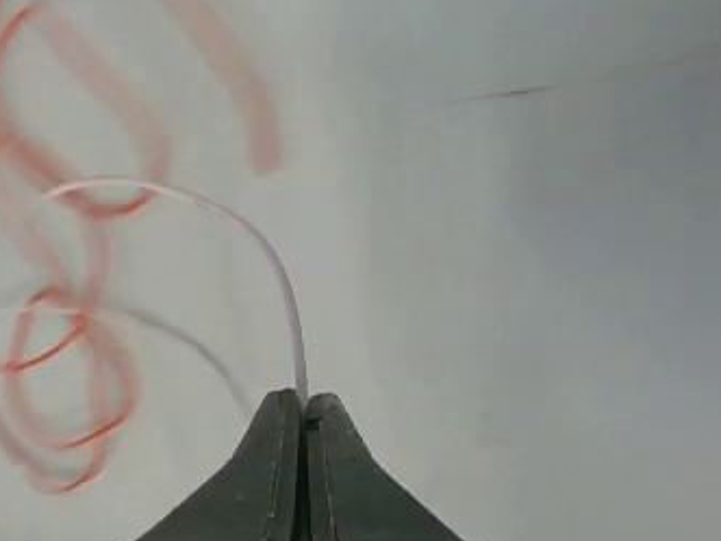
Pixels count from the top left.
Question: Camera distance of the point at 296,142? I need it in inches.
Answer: Maybe 9.4 inches.

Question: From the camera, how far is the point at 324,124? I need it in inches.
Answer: Estimated at 9.1 inches.

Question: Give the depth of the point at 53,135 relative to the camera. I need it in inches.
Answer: It's roughly 11.3 inches from the lens.

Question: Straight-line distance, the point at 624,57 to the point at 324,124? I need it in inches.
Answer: 3.1 inches

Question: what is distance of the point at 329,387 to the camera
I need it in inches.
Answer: Its depth is about 10.1 inches.

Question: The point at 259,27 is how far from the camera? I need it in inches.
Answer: Its depth is about 9.2 inches.

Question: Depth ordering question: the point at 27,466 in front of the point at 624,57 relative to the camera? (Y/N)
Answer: N.

